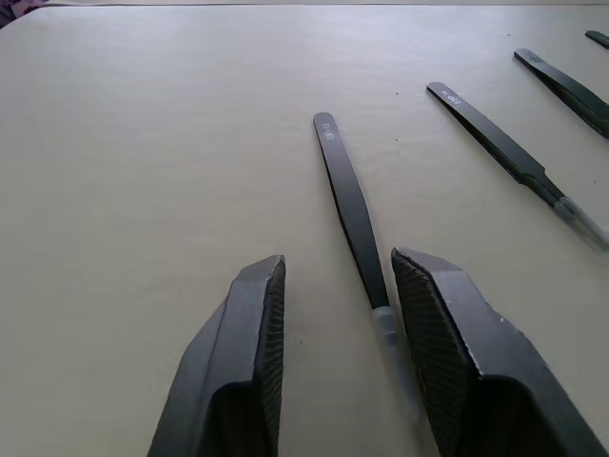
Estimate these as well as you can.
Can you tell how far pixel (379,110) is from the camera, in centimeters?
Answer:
Somewhere near 17.0cm.
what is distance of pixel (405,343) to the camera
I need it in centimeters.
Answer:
The depth is 9.2cm.
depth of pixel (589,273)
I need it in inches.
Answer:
4.5in.
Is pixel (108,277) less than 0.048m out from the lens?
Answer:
No
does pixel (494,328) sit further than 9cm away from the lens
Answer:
No
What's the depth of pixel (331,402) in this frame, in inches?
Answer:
3.4in from the camera.
